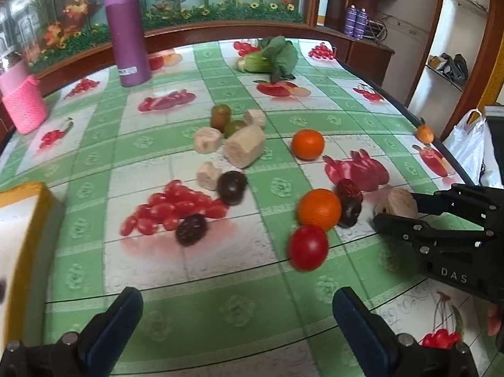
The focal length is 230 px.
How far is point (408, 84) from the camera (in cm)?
99.6
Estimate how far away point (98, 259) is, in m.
0.166
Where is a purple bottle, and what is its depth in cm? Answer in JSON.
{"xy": [124, 41], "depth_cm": 27.8}
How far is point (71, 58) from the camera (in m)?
0.718
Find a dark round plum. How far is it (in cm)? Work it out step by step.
Location: (232, 182)
Opposite edges: (226, 204), (235, 170)
Size in pixels = √((235 - 226)² + (204 - 170)²) = 35 px
Real size ≈ 2.9 cm
Distance from the camera = focal length · real size / size in pixels = 230 · 2.9 / 35 = 19.1 cm
